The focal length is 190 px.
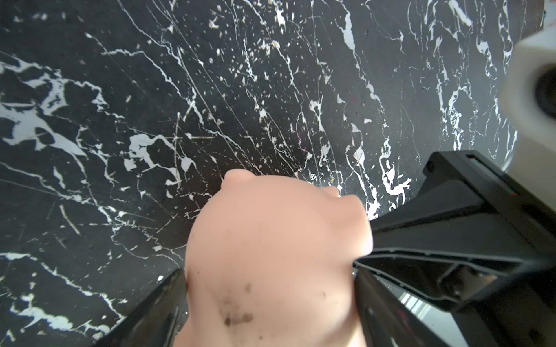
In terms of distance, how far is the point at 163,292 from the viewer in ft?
0.251

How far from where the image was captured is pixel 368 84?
0.191 meters

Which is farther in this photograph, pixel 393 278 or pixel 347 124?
pixel 347 124

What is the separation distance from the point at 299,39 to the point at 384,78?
104 mm

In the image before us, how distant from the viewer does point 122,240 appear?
0.132 meters

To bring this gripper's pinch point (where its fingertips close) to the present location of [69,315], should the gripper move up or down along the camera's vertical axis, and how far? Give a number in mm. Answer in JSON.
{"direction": "down", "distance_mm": 40}

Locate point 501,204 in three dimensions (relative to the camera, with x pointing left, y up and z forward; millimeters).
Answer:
(-117, -16, 99)

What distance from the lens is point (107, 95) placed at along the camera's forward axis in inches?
4.43

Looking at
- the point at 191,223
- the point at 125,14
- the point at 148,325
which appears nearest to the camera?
the point at 148,325

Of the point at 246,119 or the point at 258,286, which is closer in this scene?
the point at 258,286

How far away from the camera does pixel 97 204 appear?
12.2cm

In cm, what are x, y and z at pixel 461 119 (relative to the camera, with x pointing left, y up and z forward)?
(-27.0, 6.7, 27.6)

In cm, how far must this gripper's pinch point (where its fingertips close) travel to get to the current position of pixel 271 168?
8.9

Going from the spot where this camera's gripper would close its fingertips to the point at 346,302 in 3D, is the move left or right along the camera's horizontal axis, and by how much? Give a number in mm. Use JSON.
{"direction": "right", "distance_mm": 31}

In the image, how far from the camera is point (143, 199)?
0.132 metres

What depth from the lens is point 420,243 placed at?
10.1cm

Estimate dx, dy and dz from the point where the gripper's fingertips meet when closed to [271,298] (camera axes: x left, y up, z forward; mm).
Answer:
(0, 4, -20)

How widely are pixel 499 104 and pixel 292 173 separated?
39.2 centimetres

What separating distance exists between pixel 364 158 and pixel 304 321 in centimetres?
17.5

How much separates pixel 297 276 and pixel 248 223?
1.13 inches

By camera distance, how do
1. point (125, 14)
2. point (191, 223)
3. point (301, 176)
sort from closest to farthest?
1. point (125, 14)
2. point (191, 223)
3. point (301, 176)

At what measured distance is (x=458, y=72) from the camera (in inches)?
9.86

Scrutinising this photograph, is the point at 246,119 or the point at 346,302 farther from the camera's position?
the point at 246,119

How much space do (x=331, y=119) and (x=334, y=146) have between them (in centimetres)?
2.5

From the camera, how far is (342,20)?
0.165 meters

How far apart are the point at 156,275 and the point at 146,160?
0.270ft

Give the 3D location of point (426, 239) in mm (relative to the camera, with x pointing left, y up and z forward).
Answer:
(-81, -34, 101)
